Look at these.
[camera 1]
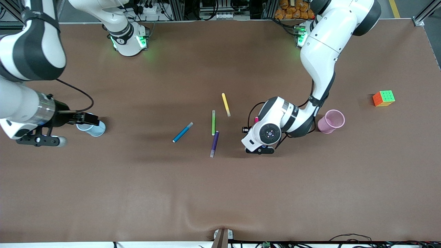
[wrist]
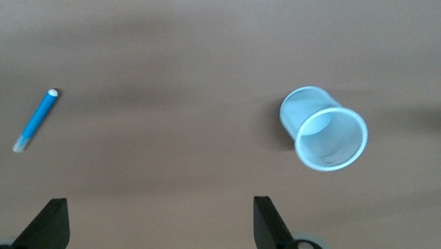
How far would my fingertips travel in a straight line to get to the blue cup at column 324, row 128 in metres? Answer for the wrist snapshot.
0.400 m

